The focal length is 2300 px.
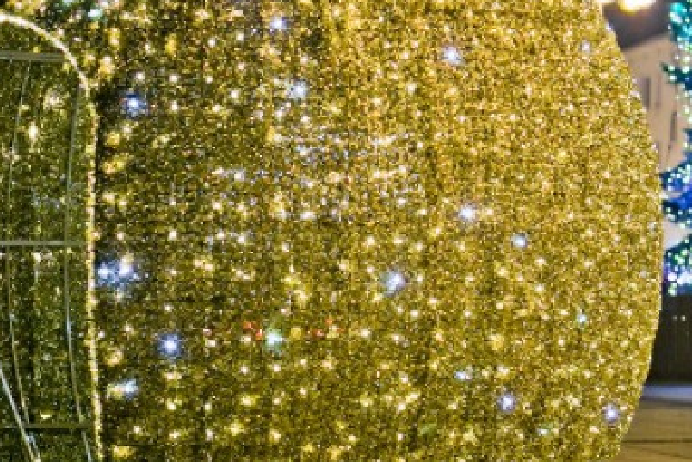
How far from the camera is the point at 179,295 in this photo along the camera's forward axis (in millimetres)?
11859

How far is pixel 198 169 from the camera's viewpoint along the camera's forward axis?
11.9m

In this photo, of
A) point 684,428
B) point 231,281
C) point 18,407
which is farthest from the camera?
point 684,428

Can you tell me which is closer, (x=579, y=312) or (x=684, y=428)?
(x=579, y=312)

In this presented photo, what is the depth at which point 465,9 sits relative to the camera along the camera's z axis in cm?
1257

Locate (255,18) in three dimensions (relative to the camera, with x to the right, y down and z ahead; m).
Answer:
(-0.48, -1.12, 12.15)

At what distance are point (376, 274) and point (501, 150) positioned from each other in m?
1.03

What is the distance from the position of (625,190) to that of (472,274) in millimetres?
1356

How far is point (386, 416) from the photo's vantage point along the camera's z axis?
12.1 meters

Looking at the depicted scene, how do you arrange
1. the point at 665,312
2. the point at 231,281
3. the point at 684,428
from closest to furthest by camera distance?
1. the point at 231,281
2. the point at 684,428
3. the point at 665,312

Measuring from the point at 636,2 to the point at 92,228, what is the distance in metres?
19.8

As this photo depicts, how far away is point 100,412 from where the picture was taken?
39.4 feet

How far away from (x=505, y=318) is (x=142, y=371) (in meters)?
1.95

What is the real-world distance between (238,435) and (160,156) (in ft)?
4.89

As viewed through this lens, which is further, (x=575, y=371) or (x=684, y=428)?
(x=684, y=428)

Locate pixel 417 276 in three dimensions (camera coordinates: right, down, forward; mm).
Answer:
(373, 238, 12034)

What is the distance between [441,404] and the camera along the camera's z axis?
12.2 meters

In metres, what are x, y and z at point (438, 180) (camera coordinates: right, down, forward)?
(0.49, -0.27, 12.15)

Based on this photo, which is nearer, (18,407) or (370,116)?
(370,116)

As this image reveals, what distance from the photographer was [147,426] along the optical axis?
471 inches

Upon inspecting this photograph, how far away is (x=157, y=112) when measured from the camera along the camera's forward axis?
1197cm

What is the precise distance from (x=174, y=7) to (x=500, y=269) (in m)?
2.21

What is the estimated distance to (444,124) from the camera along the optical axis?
1223cm
